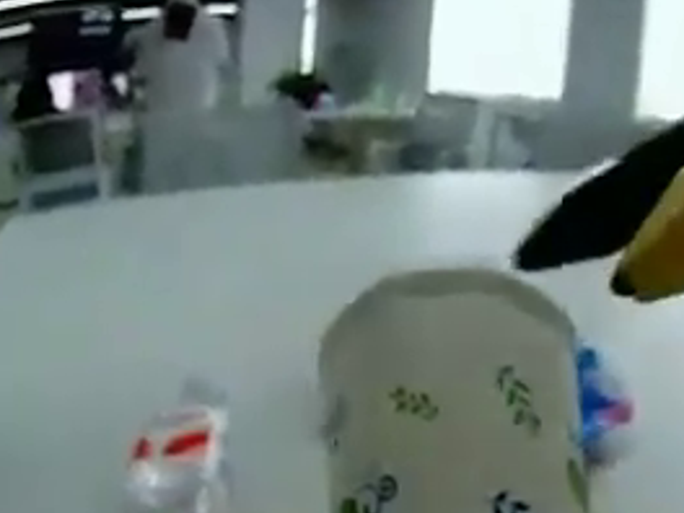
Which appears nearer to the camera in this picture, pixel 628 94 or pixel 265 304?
pixel 265 304

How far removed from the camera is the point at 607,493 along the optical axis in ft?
0.919

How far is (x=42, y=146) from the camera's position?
234.2 cm

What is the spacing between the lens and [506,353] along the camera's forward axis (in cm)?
9.6

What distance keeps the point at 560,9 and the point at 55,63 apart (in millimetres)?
3145

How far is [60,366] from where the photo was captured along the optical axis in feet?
1.436

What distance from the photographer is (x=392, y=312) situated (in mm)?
103

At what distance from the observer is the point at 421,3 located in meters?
4.622

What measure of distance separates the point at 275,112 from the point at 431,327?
1.479 m

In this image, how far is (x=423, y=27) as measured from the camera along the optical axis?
182.64 inches

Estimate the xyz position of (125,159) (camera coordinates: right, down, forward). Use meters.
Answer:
(-1.127, -0.511, 2.666)

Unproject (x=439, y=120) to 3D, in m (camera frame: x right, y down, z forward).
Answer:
(0.576, -0.846, 3.301)

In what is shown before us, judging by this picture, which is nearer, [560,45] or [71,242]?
[71,242]

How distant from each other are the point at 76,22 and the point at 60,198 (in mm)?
1203

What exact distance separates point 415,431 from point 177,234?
76.8 centimetres

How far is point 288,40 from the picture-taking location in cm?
550.7

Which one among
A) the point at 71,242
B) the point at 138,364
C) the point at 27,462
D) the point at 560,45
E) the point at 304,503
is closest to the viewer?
the point at 304,503
